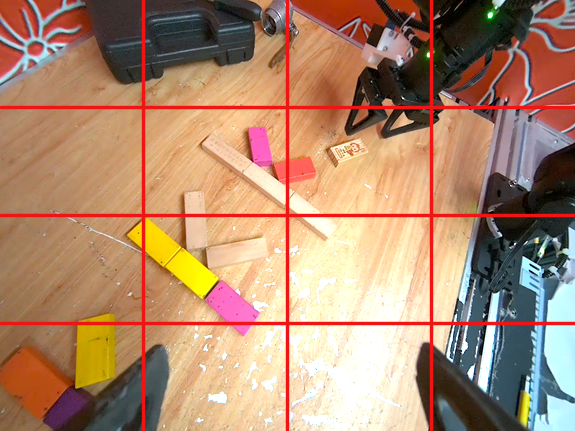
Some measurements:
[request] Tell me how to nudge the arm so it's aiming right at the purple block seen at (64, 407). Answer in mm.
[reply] 215 mm to the left, 170 mm down
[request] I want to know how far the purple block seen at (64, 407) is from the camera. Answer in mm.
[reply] 235 mm
